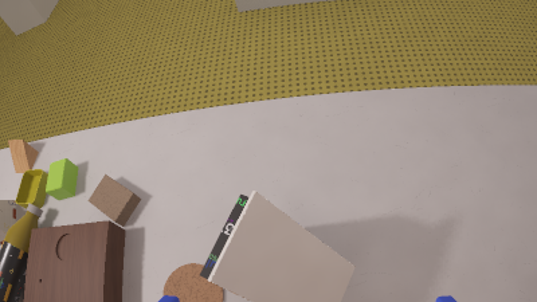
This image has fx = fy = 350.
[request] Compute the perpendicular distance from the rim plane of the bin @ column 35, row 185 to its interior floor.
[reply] ~0.024 meters.
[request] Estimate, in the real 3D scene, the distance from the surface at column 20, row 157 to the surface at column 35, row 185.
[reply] ~0.079 meters.
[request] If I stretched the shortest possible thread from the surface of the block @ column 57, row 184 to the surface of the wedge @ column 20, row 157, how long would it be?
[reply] ~0.103 meters.
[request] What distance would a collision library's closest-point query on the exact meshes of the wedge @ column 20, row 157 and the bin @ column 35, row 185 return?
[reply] ~0.016 meters.
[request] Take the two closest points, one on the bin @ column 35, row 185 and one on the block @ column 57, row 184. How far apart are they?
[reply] ~0.033 meters.
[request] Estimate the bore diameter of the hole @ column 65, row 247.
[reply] ~0.043 meters.
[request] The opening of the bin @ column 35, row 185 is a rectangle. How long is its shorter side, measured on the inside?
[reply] ~0.059 meters.
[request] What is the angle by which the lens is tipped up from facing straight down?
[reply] ~32 degrees.
